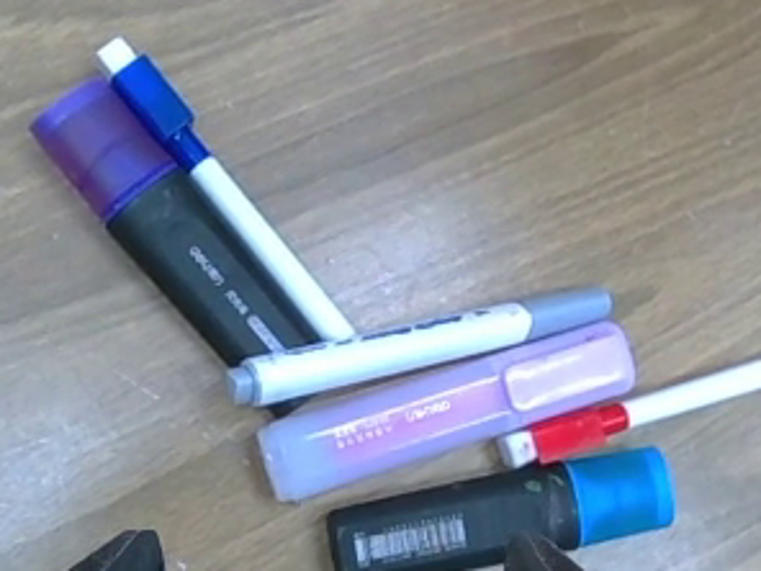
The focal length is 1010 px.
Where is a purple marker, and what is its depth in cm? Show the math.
Pixel: (386, 428)
Endpoints: (265, 465), (628, 350)
Apparent span = √((628 - 265)² + (465 - 350)²) = 381 px
Real span ≈ 11.6 cm
Distance = focal length × real span / apparent span = 1010 × 11.6 / 381 = 30.8 cm
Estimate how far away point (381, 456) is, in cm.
29.3
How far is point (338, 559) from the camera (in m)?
0.29
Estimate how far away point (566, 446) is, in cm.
30.6
